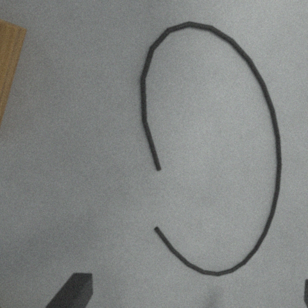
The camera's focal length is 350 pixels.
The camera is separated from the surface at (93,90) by 11.8 inches.
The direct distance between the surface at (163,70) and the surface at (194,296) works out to 9.3 inches.
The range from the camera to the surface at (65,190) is 12.7 inches.
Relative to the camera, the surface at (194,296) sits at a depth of 14.7 inches.
